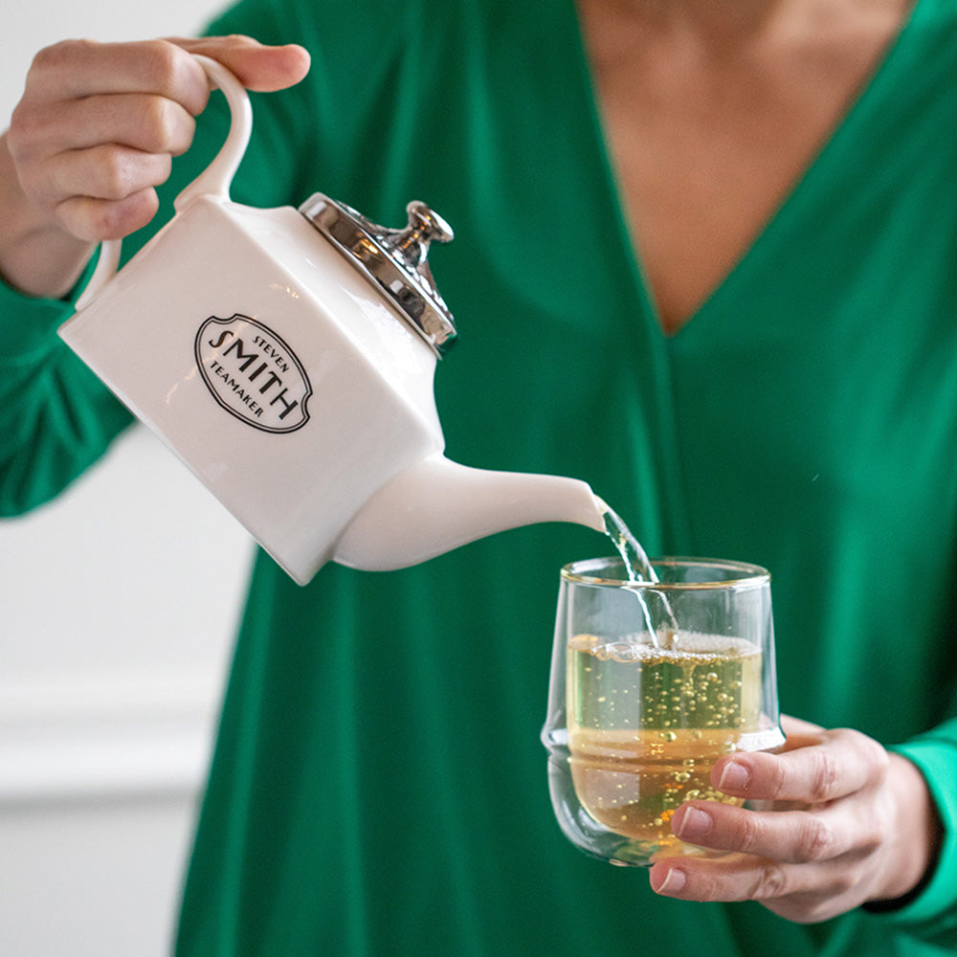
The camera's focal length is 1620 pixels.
Work out how far the teapot spout is from the camera's viewpoint. (in centimeters) A rough figure will do. 57
Work out how far the white porcelain teapot seen at <301, 374> is from the camera's viewpoint. (in centimeters) A rough figure will do. 54
Work out how far the silver teapot lid is from the camera's viewpoint. (in centimeters) A rough figure will do. 56
Work out how far the clear glass cup is from the camera's viewpoint. (in centimeters) A rough figure will do. 56
Work out how far the teapot handle is from the camera's viewpoint. (in centimeters) A rough figure will do. 57
Work out how far the point at <810, 328> is from the camera's viewpoint. (in centimeters) A rough figure will do. 72
Straight-line distance, the silver teapot lid seen at <391, 261> to the clear glass cup seen at <654, 696>? (in centimeters) A rough figure will do. 18
Estimate the real-world distance between the white porcelain teapot seen at <301, 374> and the teapot handle seen at <203, 182>. (in centimeters) A rough figure will do. 8
